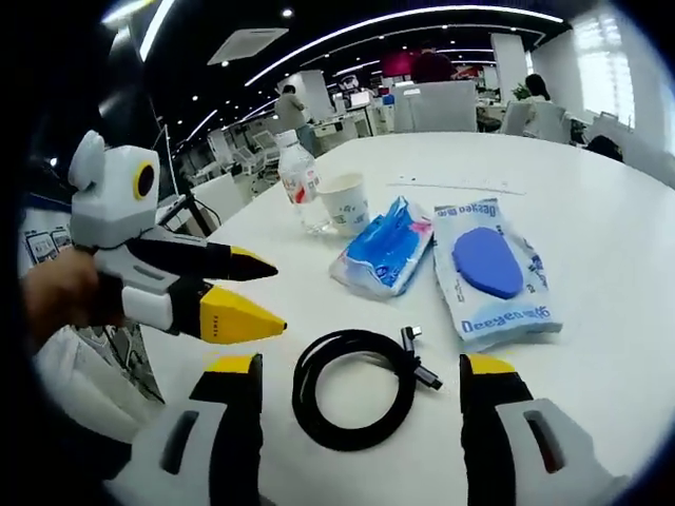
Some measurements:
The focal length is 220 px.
Is the spot at column 437, row 100 nearer than 2 m to the camera or not?
(A) No (B) Yes
B
Is the spot at column 503, row 281 nearer than 0.3 m to the camera or not?
(A) No (B) Yes
B
Is the spot at column 451, row 200 nearer than 0.5 m to the camera or not?
(A) Yes (B) No
A
Is the spot at column 268, row 153 nearer than 5 m to the camera or not?
(A) Yes (B) No
A
Is the spot at column 520, row 209 nearer than 0.61 m to the camera or not?
(A) Yes (B) No
A
Is the spot at column 377, row 103 nearer than 2 m to the camera or not?
(A) Yes (B) No
B
How far back from the lens is the spot at column 282, row 210?
(A) 0.54 m (B) 0.80 m
A
